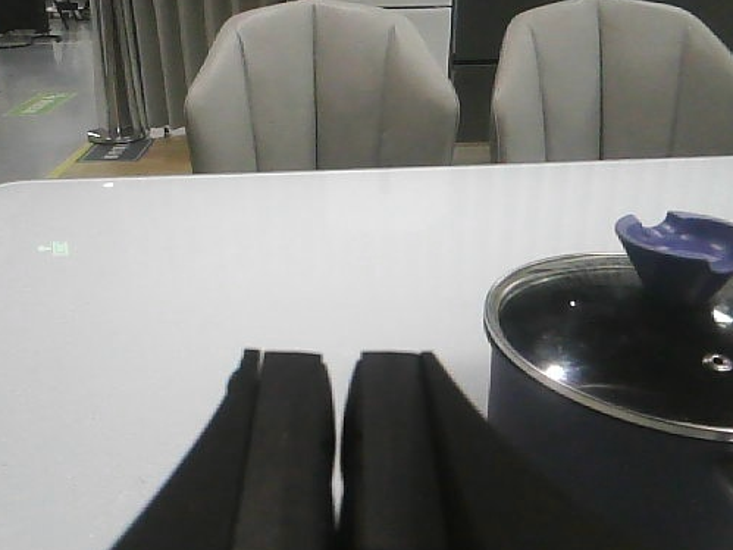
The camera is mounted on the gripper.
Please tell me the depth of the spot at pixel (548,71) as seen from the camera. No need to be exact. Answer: 51 inches.
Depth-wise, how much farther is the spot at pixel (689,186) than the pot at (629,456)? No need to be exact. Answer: 21 inches.
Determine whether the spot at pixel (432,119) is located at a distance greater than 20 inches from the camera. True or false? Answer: True.
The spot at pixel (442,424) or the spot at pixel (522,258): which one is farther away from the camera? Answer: The spot at pixel (522,258).
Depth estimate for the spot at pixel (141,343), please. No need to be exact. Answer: 20 inches.
